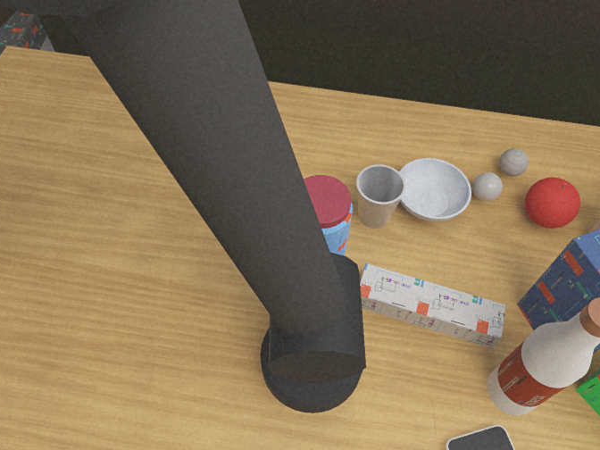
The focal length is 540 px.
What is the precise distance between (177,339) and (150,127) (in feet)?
1.508

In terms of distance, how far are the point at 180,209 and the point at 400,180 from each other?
12.40 inches

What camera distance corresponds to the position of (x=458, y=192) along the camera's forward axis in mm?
783

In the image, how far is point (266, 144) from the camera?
0.291 metres

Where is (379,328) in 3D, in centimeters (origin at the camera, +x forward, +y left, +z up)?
(68.4, -10.2, -13.2)

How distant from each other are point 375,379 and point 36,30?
3.890 ft

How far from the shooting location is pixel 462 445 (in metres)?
0.601

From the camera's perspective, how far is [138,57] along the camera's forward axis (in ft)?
0.726

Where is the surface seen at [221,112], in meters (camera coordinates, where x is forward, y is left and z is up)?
(0.256, 0.037, 0.054)

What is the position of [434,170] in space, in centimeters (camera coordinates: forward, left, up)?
(80.0, -20.2, 8.1)

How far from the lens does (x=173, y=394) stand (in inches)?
25.06

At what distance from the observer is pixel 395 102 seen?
2.961ft

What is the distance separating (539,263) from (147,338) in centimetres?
53.5

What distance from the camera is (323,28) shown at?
964 mm

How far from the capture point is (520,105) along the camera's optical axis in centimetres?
103.3

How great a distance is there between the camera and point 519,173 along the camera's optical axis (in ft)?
2.617
